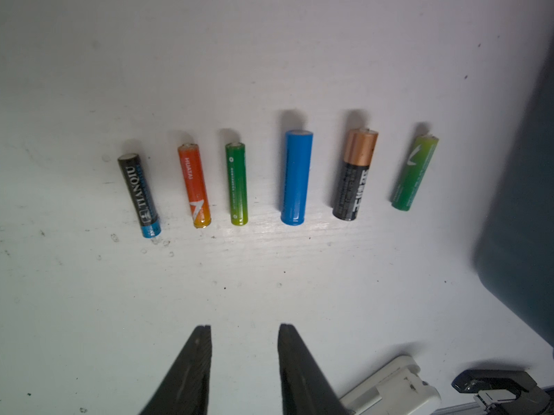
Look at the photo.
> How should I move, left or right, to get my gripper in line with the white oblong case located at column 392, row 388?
Right
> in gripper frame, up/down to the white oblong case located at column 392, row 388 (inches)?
6.3 in down
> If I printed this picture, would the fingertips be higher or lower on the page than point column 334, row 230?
Lower
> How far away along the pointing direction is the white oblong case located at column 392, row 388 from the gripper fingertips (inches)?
Approx. 2.4 in
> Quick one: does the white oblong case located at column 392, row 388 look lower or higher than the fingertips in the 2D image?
Lower
